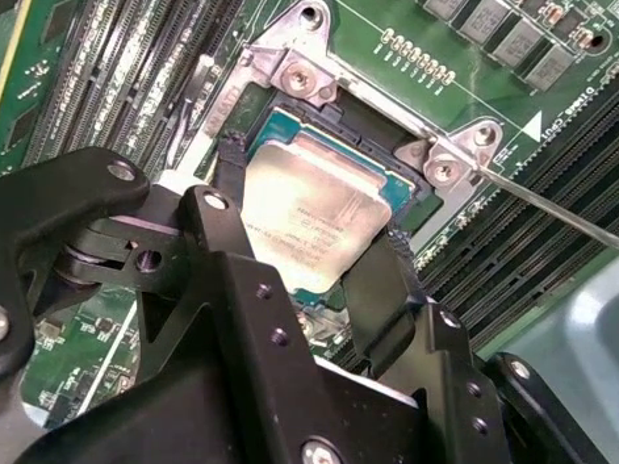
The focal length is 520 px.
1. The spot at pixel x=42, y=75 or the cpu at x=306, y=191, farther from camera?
The farther one is the cpu at x=306, y=191.
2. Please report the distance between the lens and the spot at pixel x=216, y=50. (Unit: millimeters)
Estimated at 129 mm.
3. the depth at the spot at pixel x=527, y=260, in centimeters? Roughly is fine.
17 cm or so.
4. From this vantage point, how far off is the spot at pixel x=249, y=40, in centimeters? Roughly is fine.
13 cm or so.
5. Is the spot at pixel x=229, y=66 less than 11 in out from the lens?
yep
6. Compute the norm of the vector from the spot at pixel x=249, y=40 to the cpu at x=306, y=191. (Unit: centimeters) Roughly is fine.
Approximately 4 cm.
